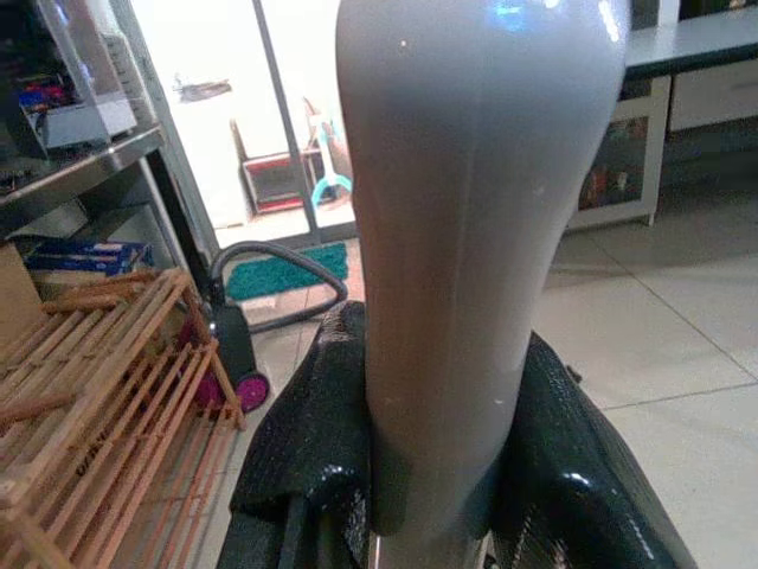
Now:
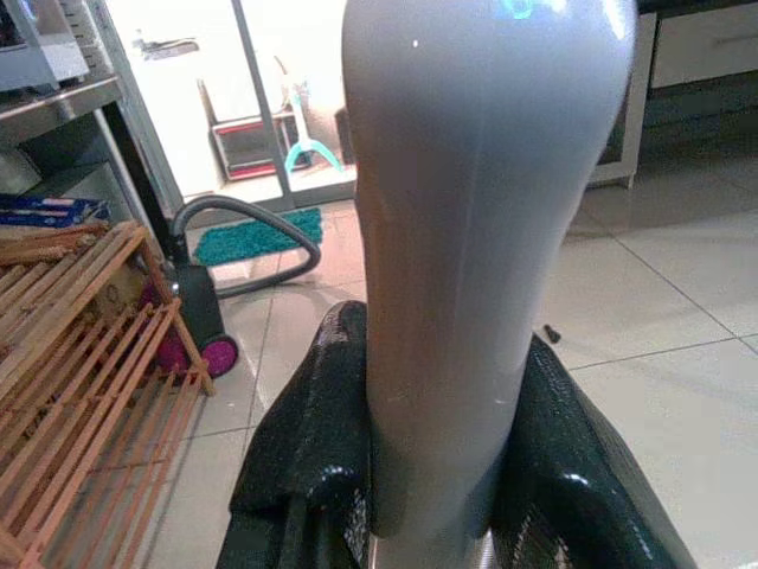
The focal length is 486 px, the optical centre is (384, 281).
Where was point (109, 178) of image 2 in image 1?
[149, 219]
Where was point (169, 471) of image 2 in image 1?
[206, 504]
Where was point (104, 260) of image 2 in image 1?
[154, 308]
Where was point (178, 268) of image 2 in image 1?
[215, 309]
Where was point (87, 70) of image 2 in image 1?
[134, 123]
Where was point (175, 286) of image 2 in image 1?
[212, 325]
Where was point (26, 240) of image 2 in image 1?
[82, 286]
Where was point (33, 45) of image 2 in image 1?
[90, 104]
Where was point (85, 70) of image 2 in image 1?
[133, 123]
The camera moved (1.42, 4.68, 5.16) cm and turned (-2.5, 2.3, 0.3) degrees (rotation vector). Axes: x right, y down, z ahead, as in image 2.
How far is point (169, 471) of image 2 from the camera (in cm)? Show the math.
In image 1: (206, 504)
Lens distortion: small
Without the rotation = (206, 504) rotated by (2.5, -2.3, -0.3) degrees = (188, 483)
Parallax in x = 188 - 169 = 19 px
Pixels from centre = 188 - 384 = -196 px
Depth = (focal length × move right - pixels from centre × move ahead) / parallax = (486 × 1.42 - (-196) × 5.16) / 19 = (690.12 - (-1011.36)) / 19 = 1701.48 / 19 = 89.6 cm
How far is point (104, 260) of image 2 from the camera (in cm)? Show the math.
In image 1: (154, 308)
Lens distortion: small
Without the rotation = (154, 308) rotated by (2.5, -2.3, -0.3) degrees = (130, 288)
Parallax in y = 288 - 260 = 28 px
Pixels from centre = 288 - 281 = 7 px
Depth = (focal length × move down - pixels from centre × move ahead) / parallax = (486 × 4.68 - 7 × 5.16) / 28 = (2274.48 - 36.12) / 28 = 2238.36 / 28 = 79.9 cm
